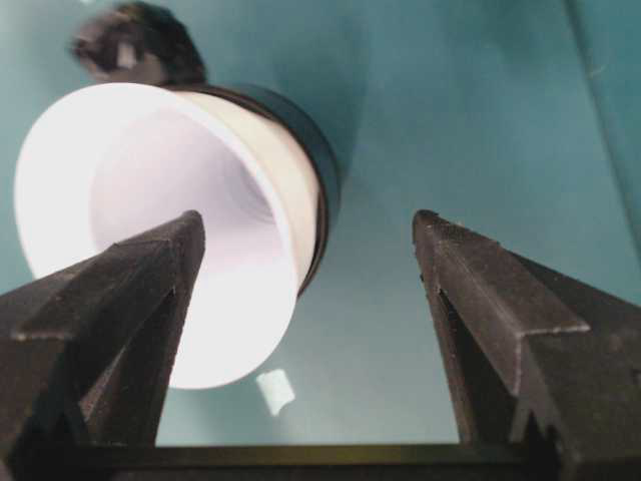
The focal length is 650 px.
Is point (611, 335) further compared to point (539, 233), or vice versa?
point (539, 233)

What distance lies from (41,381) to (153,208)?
13.1 centimetres

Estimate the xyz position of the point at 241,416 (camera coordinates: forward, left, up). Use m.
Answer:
(0.279, 0.032, -0.071)

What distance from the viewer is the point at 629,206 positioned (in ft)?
0.78

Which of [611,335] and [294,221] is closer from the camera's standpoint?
[611,335]

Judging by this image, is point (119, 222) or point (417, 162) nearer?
point (119, 222)

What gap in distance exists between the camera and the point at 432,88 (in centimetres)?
23.7

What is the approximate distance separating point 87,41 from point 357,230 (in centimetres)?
11.9

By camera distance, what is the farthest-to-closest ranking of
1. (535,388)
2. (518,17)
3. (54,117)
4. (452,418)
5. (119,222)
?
(452,418), (518,17), (119,222), (54,117), (535,388)

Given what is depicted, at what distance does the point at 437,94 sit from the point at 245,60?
0.07 metres

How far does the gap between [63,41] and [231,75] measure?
0.07 m

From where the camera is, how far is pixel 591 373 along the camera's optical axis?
0.08 m

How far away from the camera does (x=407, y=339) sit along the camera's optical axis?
26.1 centimetres

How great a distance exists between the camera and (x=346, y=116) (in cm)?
24.3

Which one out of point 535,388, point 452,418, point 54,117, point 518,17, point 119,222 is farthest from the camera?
point 452,418

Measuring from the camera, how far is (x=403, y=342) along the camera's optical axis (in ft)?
0.86

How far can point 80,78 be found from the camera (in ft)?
0.83

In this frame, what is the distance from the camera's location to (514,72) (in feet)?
0.76

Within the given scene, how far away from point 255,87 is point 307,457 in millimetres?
174

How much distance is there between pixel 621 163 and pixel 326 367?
13.7 cm

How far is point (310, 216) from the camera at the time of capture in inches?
7.16

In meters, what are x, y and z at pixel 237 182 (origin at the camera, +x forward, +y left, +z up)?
(0.241, 0.029, 0.025)

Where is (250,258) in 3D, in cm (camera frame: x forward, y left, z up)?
(22.5, 2.3, -0.3)
